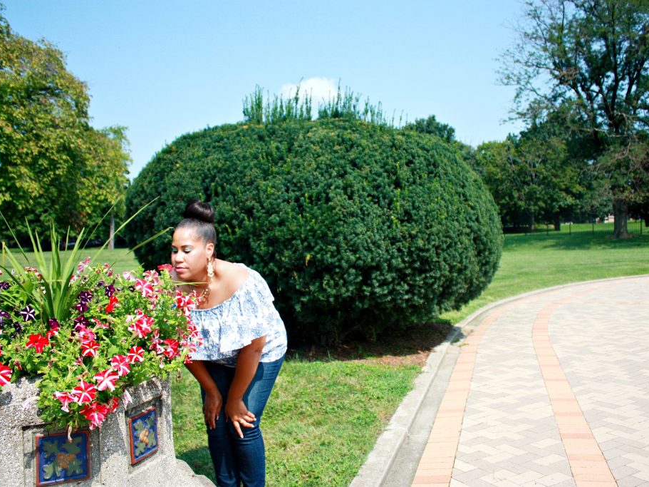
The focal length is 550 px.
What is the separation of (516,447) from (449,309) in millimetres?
3129

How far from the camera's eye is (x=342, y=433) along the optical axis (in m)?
4.49

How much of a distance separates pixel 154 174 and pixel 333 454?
4.76 metres

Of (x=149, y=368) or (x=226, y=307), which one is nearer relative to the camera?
(x=149, y=368)

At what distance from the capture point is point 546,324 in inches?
365

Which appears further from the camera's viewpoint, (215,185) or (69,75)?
(69,75)

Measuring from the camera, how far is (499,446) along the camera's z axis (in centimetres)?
427

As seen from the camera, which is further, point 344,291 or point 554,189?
point 554,189

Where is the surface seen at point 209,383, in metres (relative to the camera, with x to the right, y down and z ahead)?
(-0.65, 0.79, 3.14)

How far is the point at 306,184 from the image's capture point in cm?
626

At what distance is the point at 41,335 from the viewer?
2.39m

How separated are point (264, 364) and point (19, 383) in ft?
4.17

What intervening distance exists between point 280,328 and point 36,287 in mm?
1290

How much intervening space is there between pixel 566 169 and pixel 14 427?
3628cm

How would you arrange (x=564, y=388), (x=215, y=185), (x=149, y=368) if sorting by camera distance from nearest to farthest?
(x=149, y=368) < (x=564, y=388) < (x=215, y=185)

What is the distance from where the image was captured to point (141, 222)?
747cm

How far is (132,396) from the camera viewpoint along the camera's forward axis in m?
2.51

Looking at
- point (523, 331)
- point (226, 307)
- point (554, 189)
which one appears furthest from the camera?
point (554, 189)

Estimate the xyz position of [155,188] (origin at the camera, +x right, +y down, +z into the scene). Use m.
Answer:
(-2.20, -0.72, 7.27)

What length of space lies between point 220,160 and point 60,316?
444 cm

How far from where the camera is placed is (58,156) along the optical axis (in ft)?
69.0

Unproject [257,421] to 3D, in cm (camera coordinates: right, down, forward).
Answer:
(-38, 102, 319)

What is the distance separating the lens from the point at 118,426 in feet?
8.00
